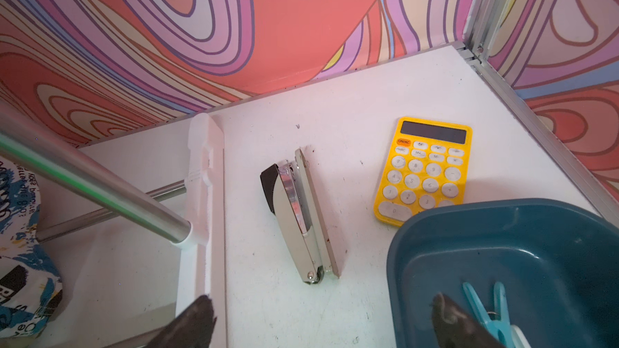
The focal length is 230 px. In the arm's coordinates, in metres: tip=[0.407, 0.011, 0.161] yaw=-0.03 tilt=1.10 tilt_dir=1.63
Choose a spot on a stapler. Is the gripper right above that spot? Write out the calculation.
Stapler: pixel (301, 217)
Where the gripper would land: (348, 335)
Gap right in the picture: about -0.043 m
Gap up in the picture: about 0.102 m
Picture right, in the arm's axes = (cos(yaw), sin(yaw)) = (cos(-0.03), sin(-0.03)) = (1.000, -0.030)
Picture up, in the arm's axes = (-sin(yaw), cos(yaw)) = (0.030, 1.000)
Move = gap right * picture right + gap up * picture up = -0.043 * (1.000, -0.030) + 0.102 * (0.030, 1.000) = (-0.040, 0.103) m
Target = tip + move = (0.407, 0.011) + (-0.040, 0.103) = (0.367, 0.114) m
Length of the move = sqrt((-0.040)^2 + 0.103^2) = 0.110 m
Lined up (within 0.02 m)? 0.110 >= 0.02, so no
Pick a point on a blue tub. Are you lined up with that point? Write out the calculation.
Blue tub: pixel (539, 228)
Where the gripper would land: (348, 335)
Gap right in the picture: about 0.169 m
Gap up in the picture: about 0.068 m
Picture right, in the arm's axes = (cos(yaw), sin(yaw)) = (cos(-0.03), sin(-0.03)) = (1.000, -0.030)
Picture up, in the arm's axes = (-sin(yaw), cos(yaw)) = (0.030, 1.000)
Move = gap right * picture right + gap up * picture up = 0.169 * (1.000, -0.030) + 0.068 * (0.030, 1.000) = (0.171, 0.063) m
Target = tip + move = (0.407, 0.011) + (0.171, 0.063) = (0.578, 0.074) m
Length of the move = sqrt(0.171^2 + 0.063^2) = 0.182 m
Lined up (within 0.02 m)? 0.182 >= 0.02, so no
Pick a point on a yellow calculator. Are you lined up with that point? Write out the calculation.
Yellow calculator: pixel (424, 170)
Where the gripper would land: (348, 335)
Gap right in the picture: about 0.099 m
Gap up in the picture: about 0.150 m
Picture right, in the arm's axes = (cos(yaw), sin(yaw)) = (cos(-0.03), sin(-0.03)) = (1.000, -0.030)
Picture up, in the arm's axes = (-sin(yaw), cos(yaw)) = (0.030, 1.000)
Move = gap right * picture right + gap up * picture up = 0.099 * (1.000, -0.030) + 0.150 * (0.030, 1.000) = (0.104, 0.147) m
Target = tip + move = (0.407, 0.011) + (0.104, 0.147) = (0.511, 0.158) m
Length of the move = sqrt(0.104^2 + 0.147^2) = 0.180 m
Lined up (within 0.02 m)? 0.180 >= 0.02, so no
